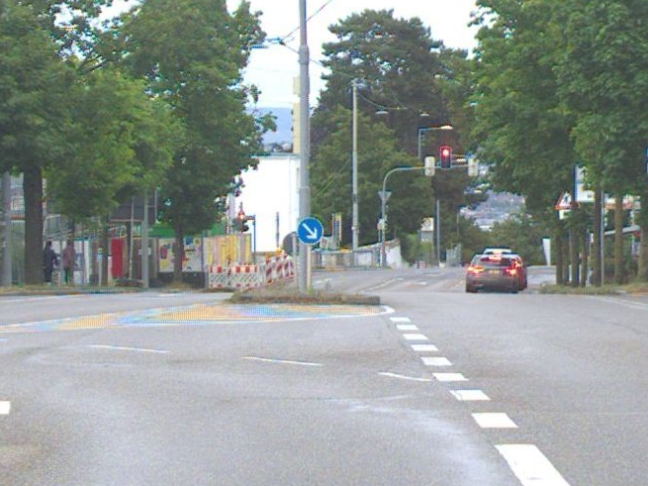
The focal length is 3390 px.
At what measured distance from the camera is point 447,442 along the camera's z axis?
21.0 metres

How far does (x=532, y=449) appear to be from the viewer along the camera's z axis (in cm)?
2036

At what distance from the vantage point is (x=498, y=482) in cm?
1796

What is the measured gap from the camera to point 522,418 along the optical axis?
2319 centimetres

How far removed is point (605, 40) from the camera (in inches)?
3045

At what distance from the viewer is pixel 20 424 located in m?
22.4

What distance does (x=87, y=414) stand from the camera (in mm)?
23512

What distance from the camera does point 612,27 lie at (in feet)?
253
